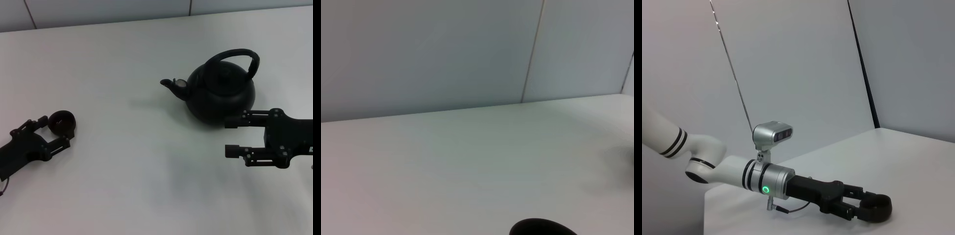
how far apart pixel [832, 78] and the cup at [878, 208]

53 cm

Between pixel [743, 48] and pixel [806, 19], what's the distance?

21 cm

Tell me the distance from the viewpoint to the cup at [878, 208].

47 cm

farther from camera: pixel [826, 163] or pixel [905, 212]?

pixel [826, 163]

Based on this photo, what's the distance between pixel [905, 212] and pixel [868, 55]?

56 cm

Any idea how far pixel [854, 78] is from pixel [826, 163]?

31 cm

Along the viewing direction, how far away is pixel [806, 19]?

87 cm

